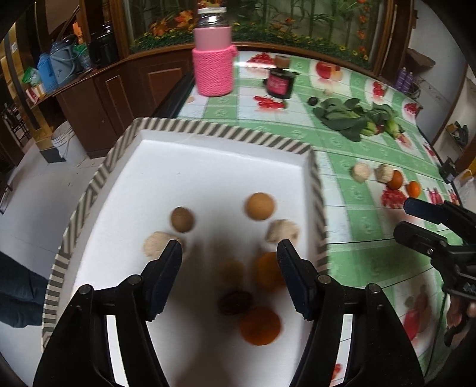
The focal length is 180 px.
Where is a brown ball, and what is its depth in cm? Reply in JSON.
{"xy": [182, 219], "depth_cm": 15.4}
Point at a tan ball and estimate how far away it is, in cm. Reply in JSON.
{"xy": [259, 206], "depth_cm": 16.2}
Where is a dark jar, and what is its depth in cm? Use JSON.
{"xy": [279, 84], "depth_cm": 30.9}
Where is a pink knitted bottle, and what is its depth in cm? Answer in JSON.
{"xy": [213, 65], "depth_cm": 26.9}
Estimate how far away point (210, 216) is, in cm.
17.6
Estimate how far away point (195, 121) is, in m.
0.198
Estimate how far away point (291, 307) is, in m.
0.130
